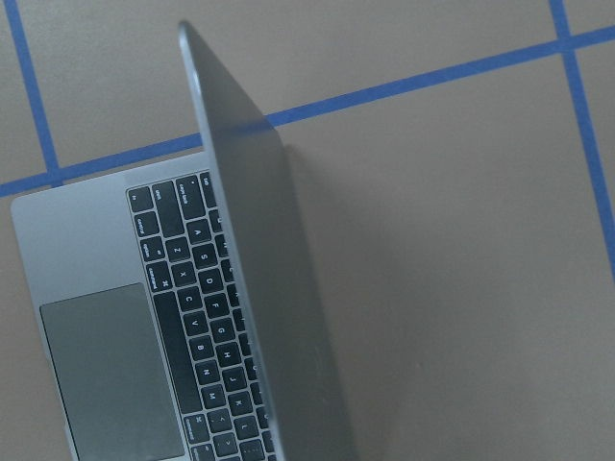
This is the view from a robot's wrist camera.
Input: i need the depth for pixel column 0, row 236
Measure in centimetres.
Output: 35.4 cm
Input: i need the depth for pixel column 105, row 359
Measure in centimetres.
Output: 35.0 cm
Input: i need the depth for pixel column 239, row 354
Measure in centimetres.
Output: 34.5 cm
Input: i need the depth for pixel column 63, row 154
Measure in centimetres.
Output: 35.1 cm
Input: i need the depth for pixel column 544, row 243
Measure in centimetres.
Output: 33.4 cm
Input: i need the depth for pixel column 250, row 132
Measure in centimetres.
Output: 21.0 cm
